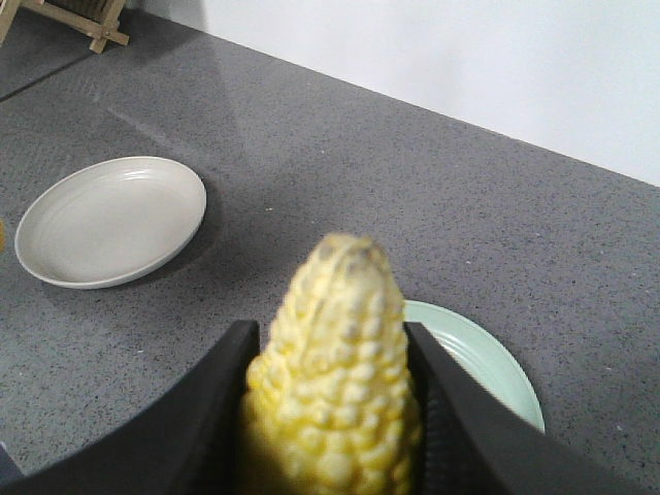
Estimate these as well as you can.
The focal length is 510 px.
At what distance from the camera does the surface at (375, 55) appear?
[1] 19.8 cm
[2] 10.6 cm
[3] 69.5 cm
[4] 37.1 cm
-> [3]
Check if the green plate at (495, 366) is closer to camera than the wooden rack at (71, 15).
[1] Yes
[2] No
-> [1]
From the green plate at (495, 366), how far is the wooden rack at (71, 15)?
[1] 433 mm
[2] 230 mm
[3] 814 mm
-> [3]
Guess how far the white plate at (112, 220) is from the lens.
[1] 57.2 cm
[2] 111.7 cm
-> [1]
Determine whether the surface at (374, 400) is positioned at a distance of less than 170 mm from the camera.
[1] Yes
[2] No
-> [1]
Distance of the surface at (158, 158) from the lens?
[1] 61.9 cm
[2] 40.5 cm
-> [1]
